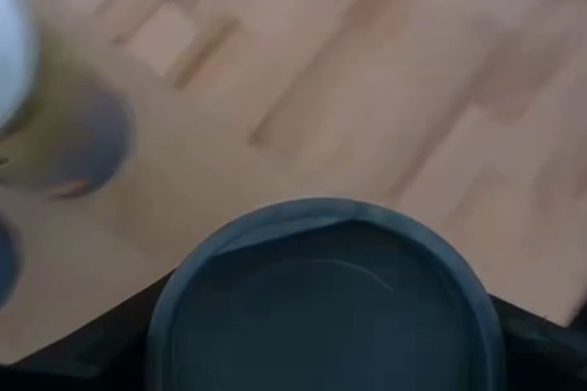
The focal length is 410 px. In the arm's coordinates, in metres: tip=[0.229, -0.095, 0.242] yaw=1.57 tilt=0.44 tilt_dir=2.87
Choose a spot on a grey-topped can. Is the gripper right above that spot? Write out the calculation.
Grey-topped can: pixel (325, 324)
Where the gripper would land: (313, 290)
Error right in the image ≈ 0.000 m
Error up in the image ≈ -0.006 m
Image right, in the arm's axes = (cos(yaw), sin(yaw)) = (cos(1.57), sin(1.57)) = (0.001, 1.000)
Image up, in the arm's axes = (-sin(yaw), cos(yaw)) = (-1.000, 0.001)
Move = error right × image right + error up × image up = 0.000 × (0.001, 1.000) + (-0.006) × (-1.000, 0.001) = (0.006, 0.000) m
Target = tip + move = (0.229, -0.095) + (0.006, 0.000) = (0.235, -0.095) m
Length of the move = √(0.006² + 0.000²) = 0.006 m
Lined up (within 0.02 m)? 0.006 < 0.02, so yes
